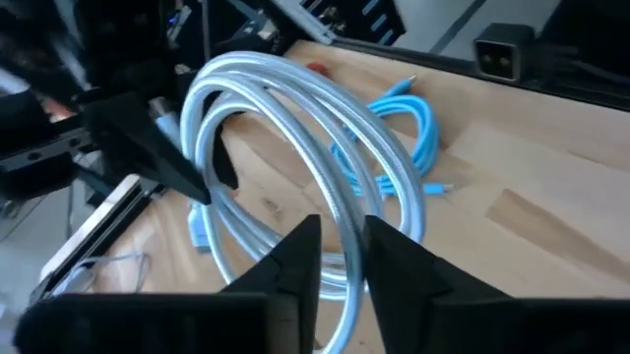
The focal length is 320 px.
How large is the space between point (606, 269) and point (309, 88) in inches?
9.38

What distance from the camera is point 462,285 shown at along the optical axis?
6.2 centimetres

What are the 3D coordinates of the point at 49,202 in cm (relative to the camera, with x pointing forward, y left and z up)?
(363.8, 308.9, -25.4)

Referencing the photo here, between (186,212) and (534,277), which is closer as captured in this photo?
(534,277)

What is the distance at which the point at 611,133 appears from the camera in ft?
0.827

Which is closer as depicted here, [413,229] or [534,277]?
[413,229]

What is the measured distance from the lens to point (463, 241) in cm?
27.1

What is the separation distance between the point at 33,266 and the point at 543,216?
13.102 feet

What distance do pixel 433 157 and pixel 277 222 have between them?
20.2 cm

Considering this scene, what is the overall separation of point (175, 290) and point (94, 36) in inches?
14.19

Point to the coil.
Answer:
(344, 231)

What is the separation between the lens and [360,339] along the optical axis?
27.4 centimetres

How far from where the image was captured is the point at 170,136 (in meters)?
0.202

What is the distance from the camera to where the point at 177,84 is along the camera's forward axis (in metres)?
0.215

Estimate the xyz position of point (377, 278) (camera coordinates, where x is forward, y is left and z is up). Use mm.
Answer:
(90, -17, -28)

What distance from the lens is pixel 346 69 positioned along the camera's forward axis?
1.629ft

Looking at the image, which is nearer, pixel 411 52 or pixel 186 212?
pixel 411 52

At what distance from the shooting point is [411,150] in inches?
13.68
